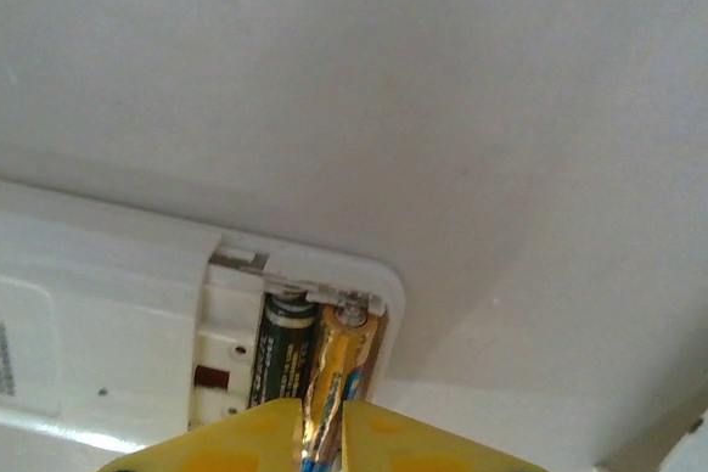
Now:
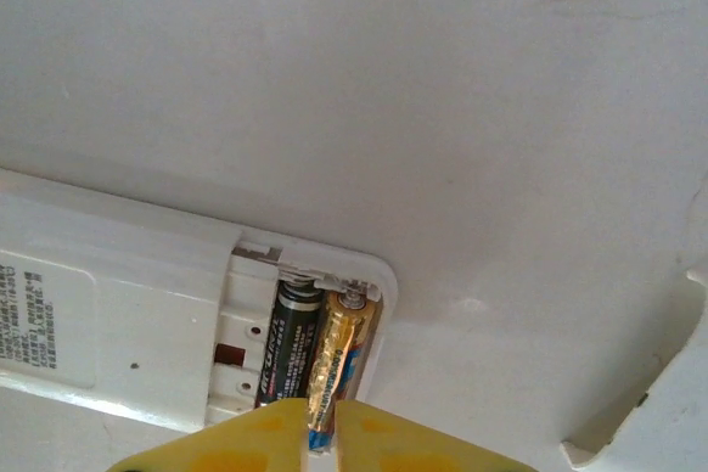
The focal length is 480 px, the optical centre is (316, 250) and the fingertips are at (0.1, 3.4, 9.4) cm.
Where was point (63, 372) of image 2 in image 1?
[23, 400]
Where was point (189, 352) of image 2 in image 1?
[164, 374]
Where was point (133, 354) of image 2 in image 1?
[100, 379]
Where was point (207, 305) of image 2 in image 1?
[182, 322]
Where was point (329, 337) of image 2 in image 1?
[325, 357]
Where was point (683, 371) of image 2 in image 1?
out of view
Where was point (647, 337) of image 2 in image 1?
[695, 353]
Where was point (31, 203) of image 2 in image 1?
out of view
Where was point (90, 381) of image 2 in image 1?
[54, 409]
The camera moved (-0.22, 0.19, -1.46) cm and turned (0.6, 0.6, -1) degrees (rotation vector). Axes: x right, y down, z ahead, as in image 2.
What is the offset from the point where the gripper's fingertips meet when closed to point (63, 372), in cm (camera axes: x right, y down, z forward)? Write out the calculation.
Match in image 1: (23, 400)
Lens distortion: small
Corrected for the turn = (23, 400) rotated by (-0.6, -0.6, 1) degrees = (12, 401)
Parallax in x = 12 - 63 = -51 px
Pixels from centre = 12 - 316 = -304 px
Depth = (focal length * move right - pixels from centre * move ahead) / parallax = (480 * (-0.22) - (-304) * (-1.46)) / (-51) = (-105.6 - 443.84) / (-51) = -549.44 / (-51) = 10.8 cm
Right of the camera = (x - centre x) * depth / focal length = (63 - 316) * 10.8 / 480 = -5.7 cm
Down from the camera = (y - centre y) * depth / focal length = (372 - 250) * 10.8 / 480 = 2.7 cm
Offset = (right, down, depth) - fingertips = (-5.7, 2.7, 10.8) - (0.1, 3.4, 9.4) = (-5.8, -0.7, 1.4) cm
Would the fingertips close on that exact spot? no
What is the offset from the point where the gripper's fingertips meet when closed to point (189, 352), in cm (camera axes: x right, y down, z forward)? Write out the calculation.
Match in image 1: (164, 374)
Lens distortion: small
Corrected for the turn = (164, 374) rotated by (-0.6, -0.6, 1) degrees = (156, 377)
Parallax in x = 156 - 189 = -33 px
Pixels from centre = 156 - 316 = -160 px
Depth = (focal length * move right - pixels from centre * move ahead) / parallax = (480 * (-0.22) - (-160) * (-1.46)) / (-33) = (-105.6 - 233.6) / (-33) = -339.2 / (-33) = 10.3 cm
Right of the camera = (x - centre x) * depth / focal length = (189 - 316) * 10.3 / 480 = -2.7 cm
Down from the camera = (y - centre y) * depth / focal length = (352 - 250) * 10.3 / 480 = 2.2 cm
Offset = (right, down, depth) - fingertips = (-2.7, 2.2, 10.3) - (0.1, 3.4, 9.4) = (-2.8, -1.2, 0.9) cm
Would the fingertips close on that exact spot? maybe
